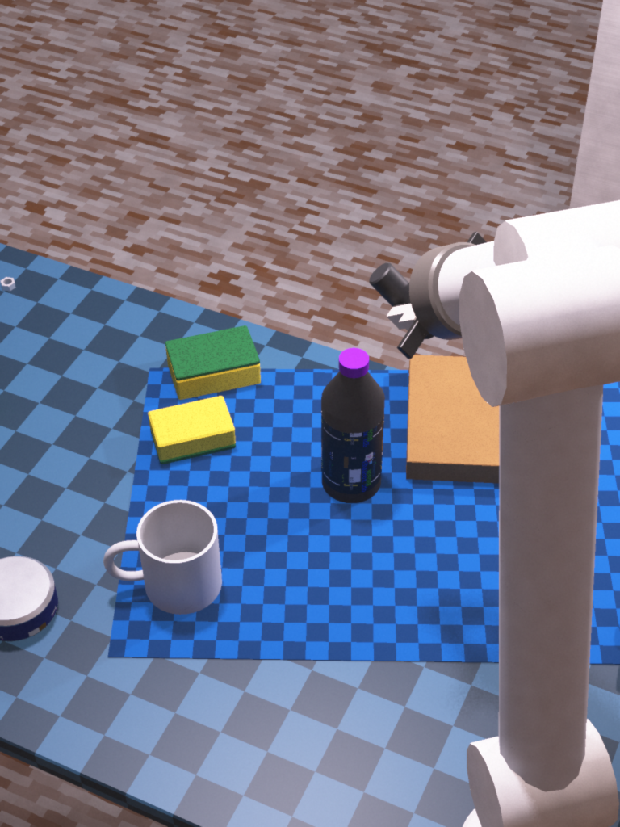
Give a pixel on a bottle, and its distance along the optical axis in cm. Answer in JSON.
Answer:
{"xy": [352, 430], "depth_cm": 138.4}

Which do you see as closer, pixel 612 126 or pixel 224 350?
pixel 224 350

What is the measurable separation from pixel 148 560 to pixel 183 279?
1.59m

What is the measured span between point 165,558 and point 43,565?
0.410 ft

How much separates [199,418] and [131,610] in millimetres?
243

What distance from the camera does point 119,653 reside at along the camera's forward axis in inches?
52.66

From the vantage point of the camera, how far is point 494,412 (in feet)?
4.98

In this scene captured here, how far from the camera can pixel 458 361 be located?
1.57 m

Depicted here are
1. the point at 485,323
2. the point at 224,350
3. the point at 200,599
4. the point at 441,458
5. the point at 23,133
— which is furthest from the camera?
the point at 23,133

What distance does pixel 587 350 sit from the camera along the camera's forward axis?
0.82 meters

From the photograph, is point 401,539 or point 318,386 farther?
point 318,386

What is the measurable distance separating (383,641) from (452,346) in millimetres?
1424

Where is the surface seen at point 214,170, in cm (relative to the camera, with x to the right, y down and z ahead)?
(-21.8, -55.6, 311.5)

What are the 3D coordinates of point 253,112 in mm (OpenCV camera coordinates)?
(-136, -721, 3271)

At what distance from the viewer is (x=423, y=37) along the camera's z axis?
3496mm

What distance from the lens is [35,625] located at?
4.400 ft

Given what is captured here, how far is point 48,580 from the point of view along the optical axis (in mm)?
1358

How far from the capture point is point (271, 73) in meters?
3.39
